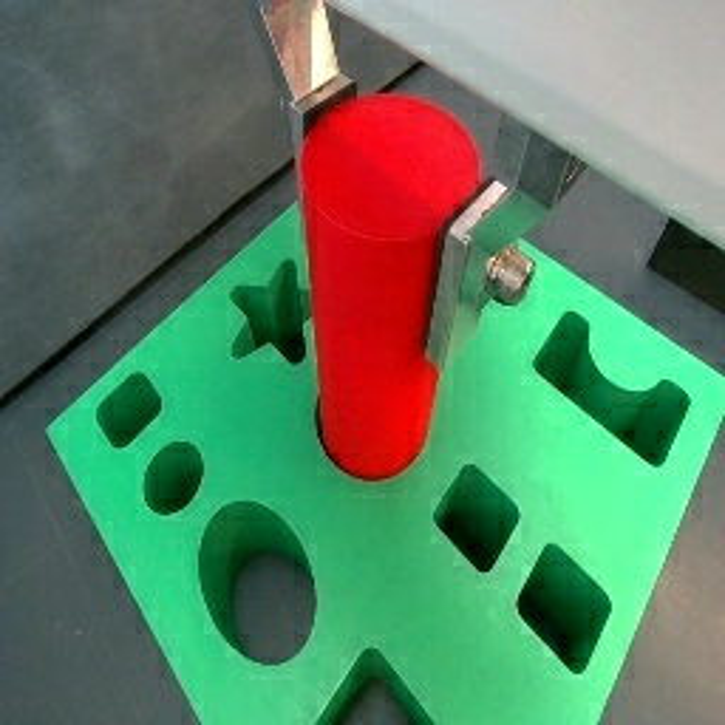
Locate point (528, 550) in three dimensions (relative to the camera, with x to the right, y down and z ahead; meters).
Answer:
(0.069, 0.055, 0.174)

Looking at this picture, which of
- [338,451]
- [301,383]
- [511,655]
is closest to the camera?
[511,655]

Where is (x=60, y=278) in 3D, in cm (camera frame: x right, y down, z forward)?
(-19.6, -4.4, 29.4)

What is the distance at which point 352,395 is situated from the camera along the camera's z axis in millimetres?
156

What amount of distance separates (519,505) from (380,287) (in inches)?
4.12

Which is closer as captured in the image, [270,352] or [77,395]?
[270,352]

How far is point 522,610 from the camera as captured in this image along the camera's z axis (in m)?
0.212

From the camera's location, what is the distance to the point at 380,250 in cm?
11.3

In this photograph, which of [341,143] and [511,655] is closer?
[341,143]

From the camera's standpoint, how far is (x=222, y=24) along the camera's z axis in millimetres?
337

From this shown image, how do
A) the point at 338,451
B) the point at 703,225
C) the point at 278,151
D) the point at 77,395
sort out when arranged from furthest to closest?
the point at 278,151 → the point at 77,395 → the point at 338,451 → the point at 703,225

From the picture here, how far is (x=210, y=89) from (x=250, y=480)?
0.827ft

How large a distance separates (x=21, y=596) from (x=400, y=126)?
0.253 meters

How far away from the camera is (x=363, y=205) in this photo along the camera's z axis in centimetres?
11.7

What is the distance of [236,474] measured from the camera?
0.640ft

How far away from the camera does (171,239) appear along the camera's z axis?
332mm

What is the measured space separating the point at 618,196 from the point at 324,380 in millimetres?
291

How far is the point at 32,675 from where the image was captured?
0.210m

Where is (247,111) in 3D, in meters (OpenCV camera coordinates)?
(-0.086, -0.154, 0.356)

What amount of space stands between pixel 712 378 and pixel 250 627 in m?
0.235

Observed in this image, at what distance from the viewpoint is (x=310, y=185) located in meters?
0.120

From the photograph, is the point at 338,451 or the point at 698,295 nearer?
the point at 338,451

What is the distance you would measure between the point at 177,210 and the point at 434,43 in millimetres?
299
